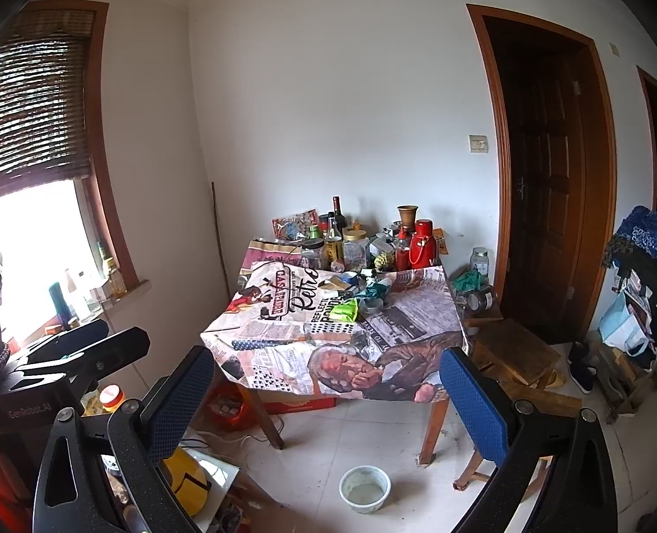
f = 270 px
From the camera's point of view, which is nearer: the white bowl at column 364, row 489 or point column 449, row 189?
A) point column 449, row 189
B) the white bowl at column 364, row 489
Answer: B)
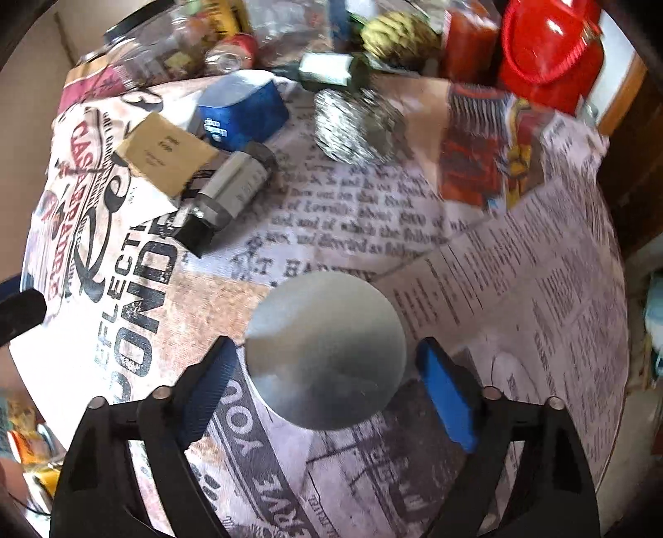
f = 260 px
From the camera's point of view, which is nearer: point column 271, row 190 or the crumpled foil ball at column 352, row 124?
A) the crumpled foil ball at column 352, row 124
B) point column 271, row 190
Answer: A)
